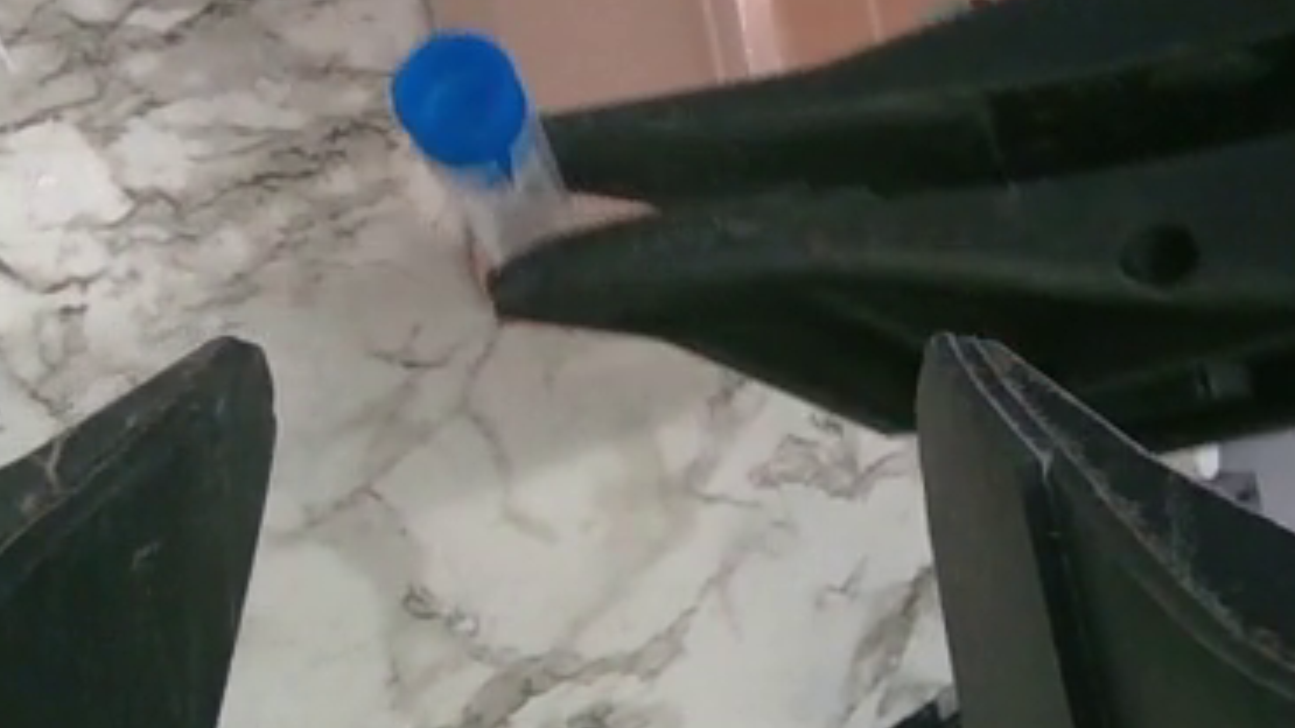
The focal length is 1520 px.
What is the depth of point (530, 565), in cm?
46.6
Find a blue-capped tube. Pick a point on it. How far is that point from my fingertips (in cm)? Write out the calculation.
Where the fingertips would meet: at (601, 371), depth ≈ 14.9 cm
Blue-capped tube: at (460, 92), depth ≈ 15.8 cm
Ahead = object depth − fingertip depth = 15.8 − 14.9 = 0.9 cm
Right of the fingertips ≈ -1.5 cm
Down from the fingertips ≈ -2.8 cm
Straight-line distance = √(ahead² + right² + down²) = √(0.9² + (-1.5)² + (-2.8)²) = 3.3 cm
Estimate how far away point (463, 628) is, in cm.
44.5
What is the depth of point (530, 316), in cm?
19.4
